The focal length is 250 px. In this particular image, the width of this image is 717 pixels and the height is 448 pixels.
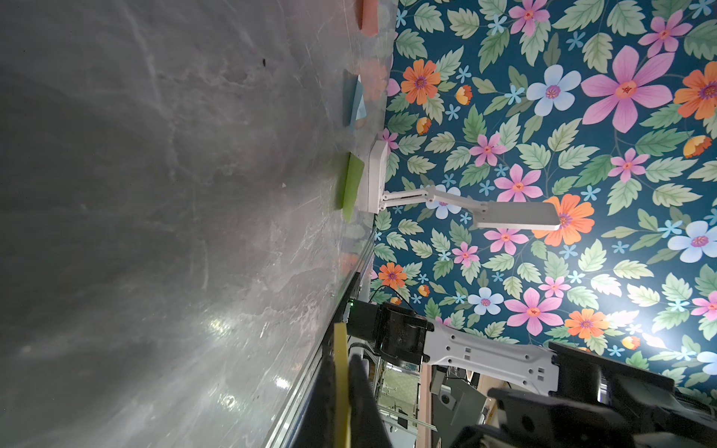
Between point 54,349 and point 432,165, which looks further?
point 432,165

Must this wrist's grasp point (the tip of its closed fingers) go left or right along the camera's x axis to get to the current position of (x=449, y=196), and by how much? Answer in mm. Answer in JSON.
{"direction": "right", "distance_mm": 213}

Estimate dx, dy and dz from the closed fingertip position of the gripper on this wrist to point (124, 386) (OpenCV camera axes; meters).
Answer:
(-0.092, 0.012, 0.008)

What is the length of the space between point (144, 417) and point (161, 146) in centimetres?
11.4

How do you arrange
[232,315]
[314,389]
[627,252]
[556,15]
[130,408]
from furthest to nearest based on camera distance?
[627,252] > [556,15] > [232,315] > [130,408] > [314,389]

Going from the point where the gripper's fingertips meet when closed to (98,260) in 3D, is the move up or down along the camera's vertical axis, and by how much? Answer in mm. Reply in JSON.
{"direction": "up", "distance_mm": 39}

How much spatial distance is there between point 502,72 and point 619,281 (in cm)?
55.9

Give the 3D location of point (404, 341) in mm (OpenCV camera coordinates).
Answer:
(93, 175, 405)

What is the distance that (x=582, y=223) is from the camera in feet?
1.96

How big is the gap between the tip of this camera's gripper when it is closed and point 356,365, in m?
0.008

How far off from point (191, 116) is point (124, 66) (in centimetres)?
2.8

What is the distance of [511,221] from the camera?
0.48m

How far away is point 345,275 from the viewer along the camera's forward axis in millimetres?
459

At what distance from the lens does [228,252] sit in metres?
0.15

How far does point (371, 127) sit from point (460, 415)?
89.3 cm

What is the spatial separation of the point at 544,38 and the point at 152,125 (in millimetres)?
696

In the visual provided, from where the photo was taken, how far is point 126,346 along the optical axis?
0.10 meters

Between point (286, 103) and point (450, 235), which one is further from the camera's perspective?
point (450, 235)

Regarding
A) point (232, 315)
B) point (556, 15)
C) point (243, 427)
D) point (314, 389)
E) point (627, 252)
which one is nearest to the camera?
point (314, 389)

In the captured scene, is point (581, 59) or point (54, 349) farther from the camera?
point (581, 59)

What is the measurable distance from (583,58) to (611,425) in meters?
0.65

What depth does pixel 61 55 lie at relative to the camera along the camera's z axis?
70mm

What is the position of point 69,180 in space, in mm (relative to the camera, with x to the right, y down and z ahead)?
(-85, -13, 76)

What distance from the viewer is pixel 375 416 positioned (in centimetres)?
6.5

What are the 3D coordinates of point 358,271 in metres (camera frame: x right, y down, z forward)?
(0.025, 0.095, 0.555)

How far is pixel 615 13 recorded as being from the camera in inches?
18.02

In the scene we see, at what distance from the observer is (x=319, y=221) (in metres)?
0.29
